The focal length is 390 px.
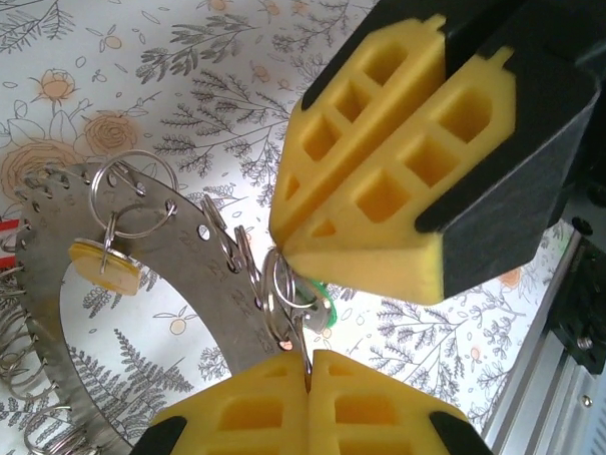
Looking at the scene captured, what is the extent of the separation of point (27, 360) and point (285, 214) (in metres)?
0.156

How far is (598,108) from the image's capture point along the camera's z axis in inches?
3.28

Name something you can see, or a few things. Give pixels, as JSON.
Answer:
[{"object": "keyring", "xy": [153, 231]}, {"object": "green-tagged key", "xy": [322, 310]}]

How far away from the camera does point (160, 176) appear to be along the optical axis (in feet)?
0.752

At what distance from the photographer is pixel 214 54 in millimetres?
275

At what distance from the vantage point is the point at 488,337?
1.045ft

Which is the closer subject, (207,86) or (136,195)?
(136,195)

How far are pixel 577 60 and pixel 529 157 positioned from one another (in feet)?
0.064

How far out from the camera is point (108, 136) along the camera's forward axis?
222 mm

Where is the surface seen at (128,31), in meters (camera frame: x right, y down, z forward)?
(-0.112, -0.126, 0.249)

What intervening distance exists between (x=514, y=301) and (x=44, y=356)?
0.352 m

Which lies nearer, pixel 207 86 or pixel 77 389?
pixel 77 389

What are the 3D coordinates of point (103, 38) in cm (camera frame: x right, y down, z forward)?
(-12.4, -11.7, 23.9)

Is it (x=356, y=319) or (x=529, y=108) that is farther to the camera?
(x=356, y=319)

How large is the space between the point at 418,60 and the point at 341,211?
38 millimetres

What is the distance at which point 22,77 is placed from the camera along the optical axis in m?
0.209

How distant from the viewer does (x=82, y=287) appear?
193mm

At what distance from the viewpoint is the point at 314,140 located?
0.102 metres
